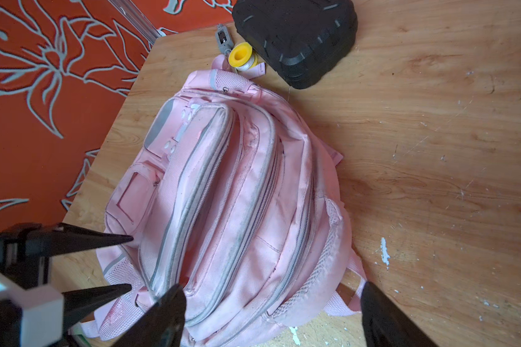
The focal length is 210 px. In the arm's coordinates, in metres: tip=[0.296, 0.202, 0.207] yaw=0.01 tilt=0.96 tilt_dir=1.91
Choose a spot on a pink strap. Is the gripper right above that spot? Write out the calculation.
Pink strap: pixel (336, 308)
Spot straight below the gripper: (326, 282)
Error right in the image ≈ 0.000 m
Error up in the image ≈ -0.026 m
Image right, in the arm's axes = (cos(yaw), sin(yaw)) = (cos(0.01), sin(0.01)) = (1.000, 0.010)
Image up, in the arm's axes = (-sin(yaw), cos(yaw)) = (-0.010, 1.000)
Move = error right × image right + error up × image up = 0.000 × (1.000, 0.010) + (-0.026) × (-0.010, 1.000) = (0.000, -0.026) m
Goal = tip + move = (0.296, 0.202) + (0.000, -0.026) = (0.296, 0.176) m
Distance to move = √(0.000² + (-0.026)²) = 0.026 m
Lined up (within 0.02 m)? 0.026 ≥ 0.02, so no
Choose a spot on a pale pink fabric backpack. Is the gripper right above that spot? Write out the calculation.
Pale pink fabric backpack: pixel (225, 200)
Spot straight below the gripper: (326, 282)
Error right in the image ≈ -0.082 m
Error up in the image ≈ 0.072 m
Image right, in the arm's axes = (cos(yaw), sin(yaw)) = (cos(0.01), sin(0.01)) = (1.000, 0.010)
Image up, in the arm's axes = (-sin(yaw), cos(yaw)) = (-0.010, 1.000)
Move = error right × image right + error up × image up = -0.082 × (1.000, 0.010) + 0.072 × (-0.010, 1.000) = (-0.083, 0.071) m
Goal = tip + move = (0.296, 0.202) + (-0.083, 0.071) = (0.213, 0.273) m
Distance to move = √((-0.083)² + 0.071²) = 0.109 m
Lined up (within 0.02 m)? 0.109 ≥ 0.02, so no
